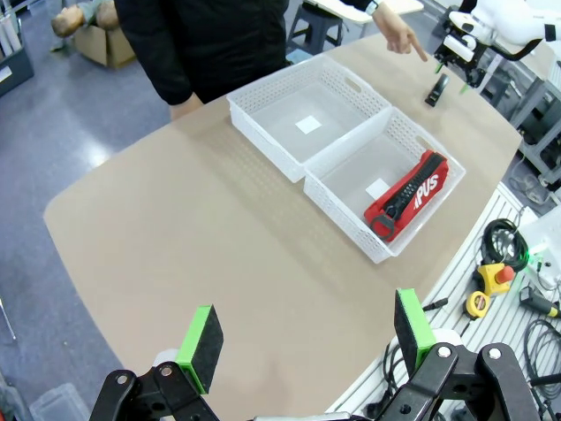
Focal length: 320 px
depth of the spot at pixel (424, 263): 56.5 cm
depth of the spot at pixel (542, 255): 68.9 cm
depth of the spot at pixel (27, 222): 138.3 cm
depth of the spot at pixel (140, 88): 191.8 cm
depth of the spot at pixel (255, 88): 62.5 cm
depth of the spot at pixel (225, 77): 78.6 cm
